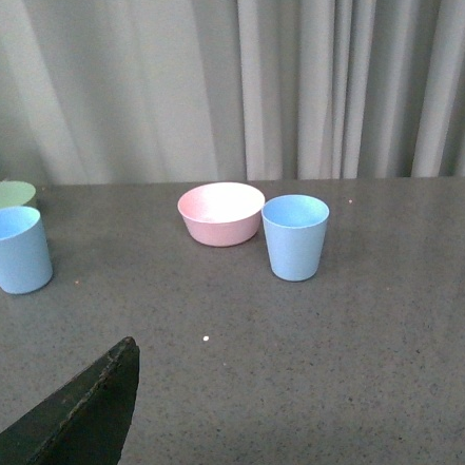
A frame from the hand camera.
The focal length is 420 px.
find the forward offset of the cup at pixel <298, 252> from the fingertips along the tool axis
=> 33.1 cm
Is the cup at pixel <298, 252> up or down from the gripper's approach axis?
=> down
